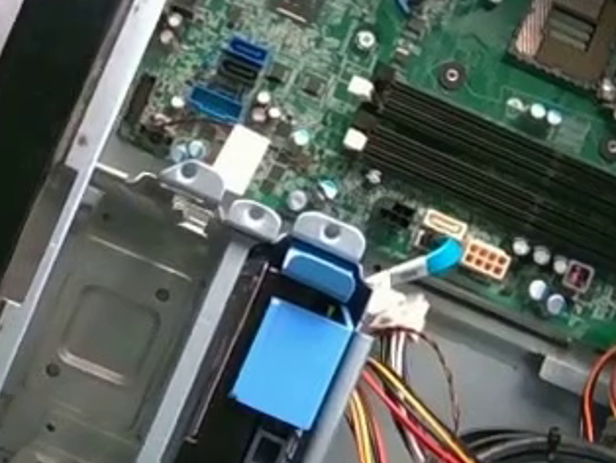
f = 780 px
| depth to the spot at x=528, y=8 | 337 mm. |
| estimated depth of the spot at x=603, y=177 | 335 mm. |
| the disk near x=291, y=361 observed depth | 180 mm. |
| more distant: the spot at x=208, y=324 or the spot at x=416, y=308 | The spot at x=416, y=308. |
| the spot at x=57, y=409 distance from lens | 318 mm. |
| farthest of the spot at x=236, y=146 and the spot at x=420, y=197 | The spot at x=420, y=197. |
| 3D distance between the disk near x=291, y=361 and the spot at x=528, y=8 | 220 mm. |
